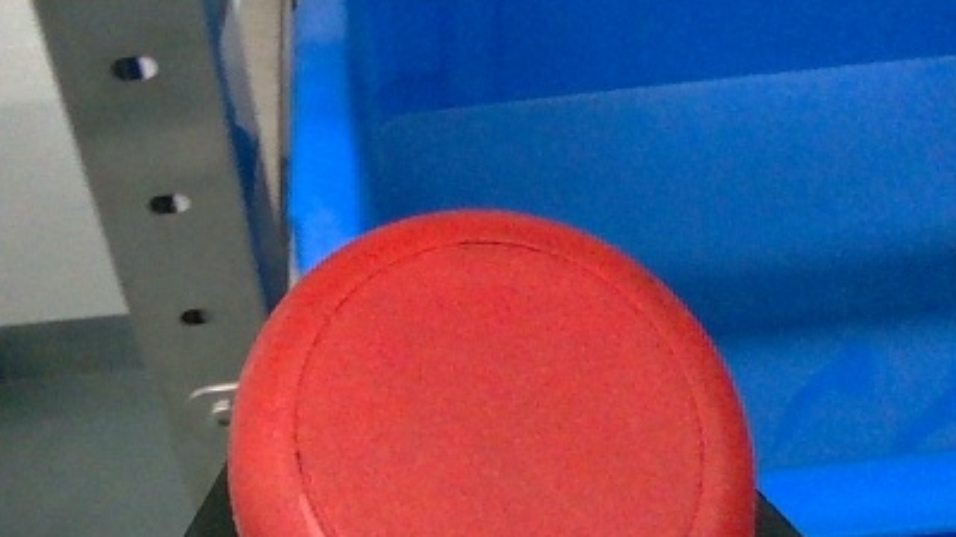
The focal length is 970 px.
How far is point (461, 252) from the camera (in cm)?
7.1
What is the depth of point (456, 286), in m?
0.069
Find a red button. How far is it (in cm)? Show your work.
Location: (494, 459)
Opposite edges: (228, 472), (753, 472)
Span in pixels = 753 - 228 = 525 px
True span: about 3.5 cm
Distance = focal length * true span / span in pixels = 970 * 3.5 / 525 = 6.5 cm
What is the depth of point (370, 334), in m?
0.067
